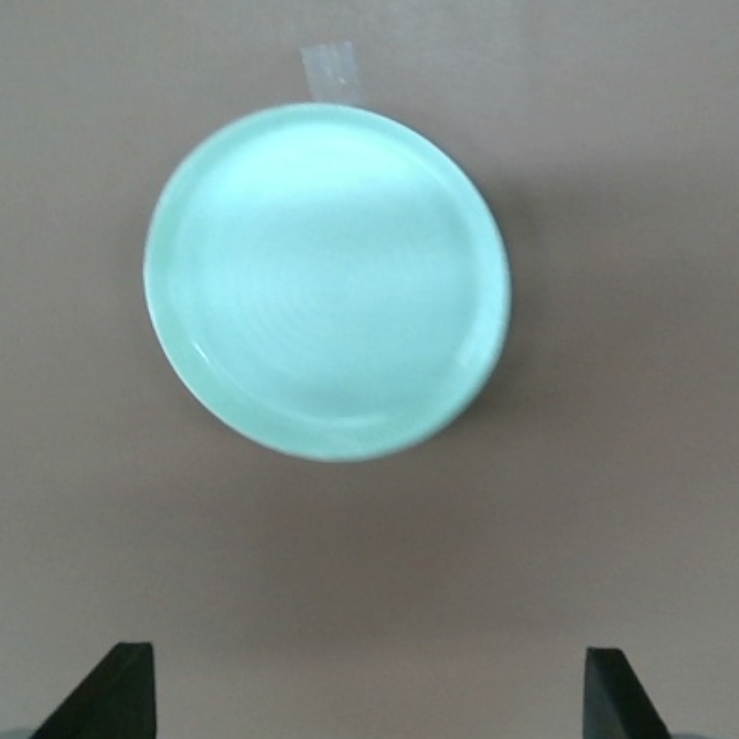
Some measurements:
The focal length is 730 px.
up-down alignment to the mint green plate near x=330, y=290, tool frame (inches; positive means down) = -3.7
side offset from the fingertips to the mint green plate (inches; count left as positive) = 1.5
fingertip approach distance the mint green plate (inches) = 9.6
